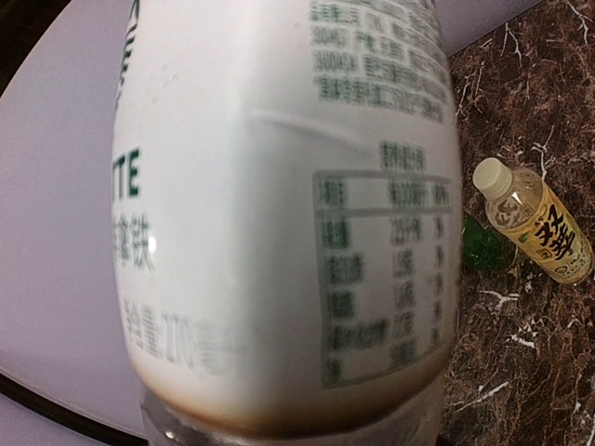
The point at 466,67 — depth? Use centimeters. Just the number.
62.7
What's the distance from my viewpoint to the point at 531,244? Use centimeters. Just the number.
22.4
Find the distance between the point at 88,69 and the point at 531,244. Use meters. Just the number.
0.787
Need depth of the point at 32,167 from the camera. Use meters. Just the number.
0.483
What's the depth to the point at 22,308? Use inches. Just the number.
18.2
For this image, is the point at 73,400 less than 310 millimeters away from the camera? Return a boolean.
False
